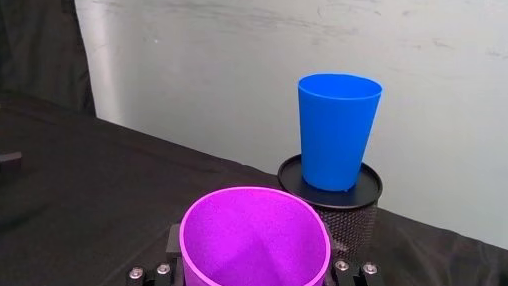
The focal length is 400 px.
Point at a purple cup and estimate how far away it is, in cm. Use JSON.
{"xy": [255, 244], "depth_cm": 16.3}
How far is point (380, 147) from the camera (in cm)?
73.4
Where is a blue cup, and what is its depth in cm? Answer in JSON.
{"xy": [337, 103], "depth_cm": 27.6}
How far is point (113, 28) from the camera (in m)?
1.011
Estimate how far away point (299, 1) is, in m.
0.726
